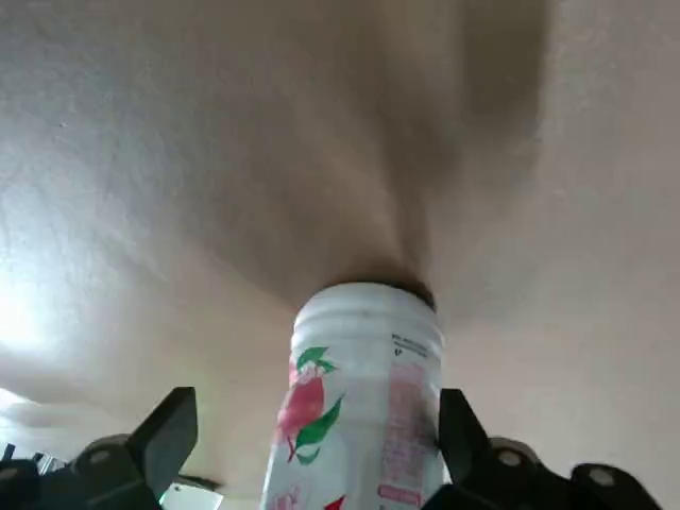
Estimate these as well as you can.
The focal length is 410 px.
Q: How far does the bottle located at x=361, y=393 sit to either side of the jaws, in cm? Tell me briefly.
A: Looks like 1.5 centimeters right.
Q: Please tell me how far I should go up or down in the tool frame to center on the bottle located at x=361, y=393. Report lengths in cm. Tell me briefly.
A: Offset is 1.1 centimeters up.
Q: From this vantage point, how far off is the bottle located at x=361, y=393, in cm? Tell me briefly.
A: Somewhere near 13.3 centimeters.
